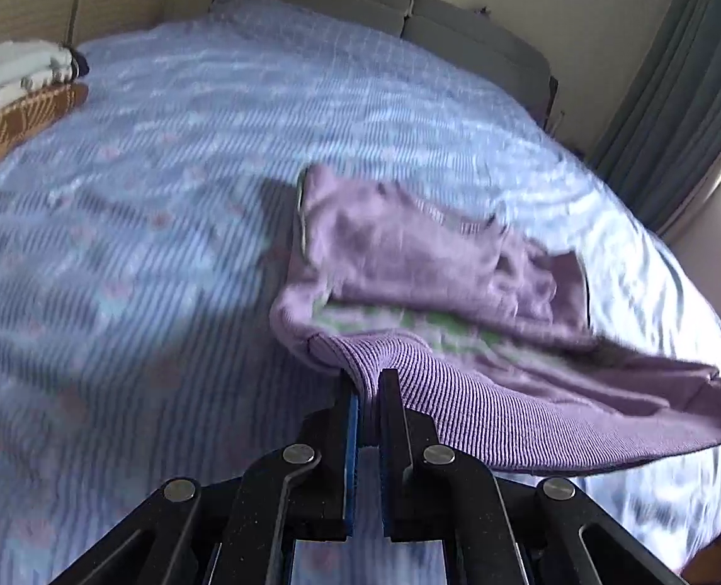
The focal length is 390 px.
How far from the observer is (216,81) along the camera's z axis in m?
0.528

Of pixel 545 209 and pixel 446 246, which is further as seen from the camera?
pixel 545 209

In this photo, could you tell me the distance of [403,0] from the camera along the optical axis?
152.9cm

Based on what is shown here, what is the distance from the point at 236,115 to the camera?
44.6 centimetres

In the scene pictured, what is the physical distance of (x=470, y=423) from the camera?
0.159 metres

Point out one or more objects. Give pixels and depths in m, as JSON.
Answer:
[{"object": "striped bedsheet", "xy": [121, 233], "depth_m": 0.255}, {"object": "headboard", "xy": [391, 6], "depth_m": 1.523}, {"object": "purple sweater", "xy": [436, 258], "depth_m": 0.335}]

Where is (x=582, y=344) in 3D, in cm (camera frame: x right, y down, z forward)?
(21.2, 5.1, 32.5)

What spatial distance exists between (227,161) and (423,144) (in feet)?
1.081

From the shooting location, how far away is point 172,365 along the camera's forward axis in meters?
0.205

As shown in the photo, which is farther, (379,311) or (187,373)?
(379,311)

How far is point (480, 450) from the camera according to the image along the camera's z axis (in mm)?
149

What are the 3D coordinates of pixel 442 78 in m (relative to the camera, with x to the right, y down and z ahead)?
(0.316, -0.830, 1.311)

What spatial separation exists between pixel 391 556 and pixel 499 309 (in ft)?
0.745

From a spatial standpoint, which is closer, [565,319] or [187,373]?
[187,373]

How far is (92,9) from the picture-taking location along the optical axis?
1000mm

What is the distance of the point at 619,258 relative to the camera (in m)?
0.617

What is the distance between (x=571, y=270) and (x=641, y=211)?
188.8 cm

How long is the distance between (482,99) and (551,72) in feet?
3.536
